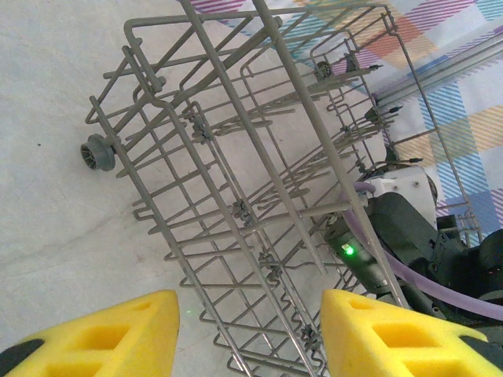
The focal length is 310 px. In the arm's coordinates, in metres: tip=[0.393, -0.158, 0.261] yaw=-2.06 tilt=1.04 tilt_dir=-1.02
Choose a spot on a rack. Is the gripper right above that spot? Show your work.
Rack: pixel (236, 157)
Going straight down, the gripper lands at: (68, 311)
Error right in the picture ≈ 0.171 m
Error up in the picture ≈ 0.200 m
Picture right, in the arm's axes = (cos(yaw), sin(yaw)) = (cos(-2.06), sin(-2.06)) = (-0.470, -0.883)
Picture up, in the arm's axes = (-sin(yaw), cos(yaw)) = (0.883, -0.470)
Move = error right × picture right + error up × picture up = 0.171 × (-0.470, -0.883) + 0.200 × (0.883, -0.470) = (0.096, -0.245) m
Target = tip + move = (0.393, -0.158) + (0.096, -0.245) = (0.489, -0.403) m
Distance to move = √(0.096² + (-0.245)²) = 0.263 m
Lined up (within 0.02 m)? 0.263 ≥ 0.02, so no
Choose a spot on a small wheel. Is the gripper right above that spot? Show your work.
Small wheel: pixel (98, 151)
Going straight down, the gripper lands at: (68, 311)
Error right in the picture ≈ -0.010 m (measured in the arm's xy plane; from this camera angle, the point appears right of the landing spot)
Error up in the picture ≈ 0.133 m
Picture right, in the arm's axes = (cos(yaw), sin(yaw)) = (cos(-2.06), sin(-2.06)) = (-0.470, -0.883)
Picture up, in the arm's axes = (-sin(yaw), cos(yaw)) = (0.883, -0.470)
Move = error right × picture right + error up × picture up = -0.010 × (-0.470, -0.883) + 0.133 × (0.883, -0.470) = (0.122, -0.054) m
Target = tip + move = (0.393, -0.158) + (0.122, -0.054) = (0.515, -0.212) m
Distance to move = √(0.122² + (-0.054)²) = 0.133 m
Lined up (within 0.02 m)? 0.133 ≥ 0.02, so no
